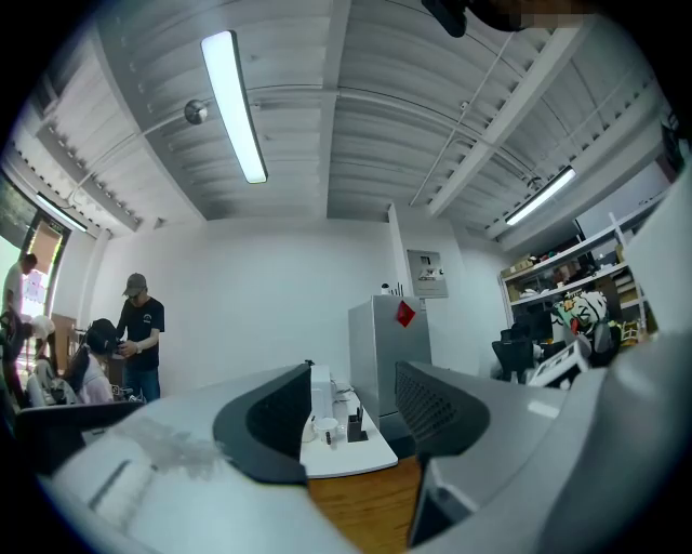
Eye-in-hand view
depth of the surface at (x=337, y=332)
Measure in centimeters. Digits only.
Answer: 155.9
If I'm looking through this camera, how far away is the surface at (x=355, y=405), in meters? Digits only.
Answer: 0.936
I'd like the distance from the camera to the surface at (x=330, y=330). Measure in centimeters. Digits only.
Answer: 155.4
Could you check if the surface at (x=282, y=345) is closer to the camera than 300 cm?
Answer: yes
